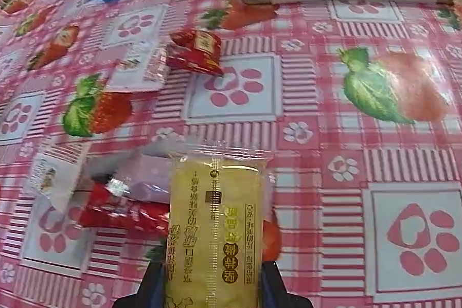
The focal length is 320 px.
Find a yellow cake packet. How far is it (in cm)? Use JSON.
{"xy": [217, 243], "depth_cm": 11.7}
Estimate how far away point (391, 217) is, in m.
0.165
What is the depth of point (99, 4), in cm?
38.2
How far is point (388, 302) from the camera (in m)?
0.146
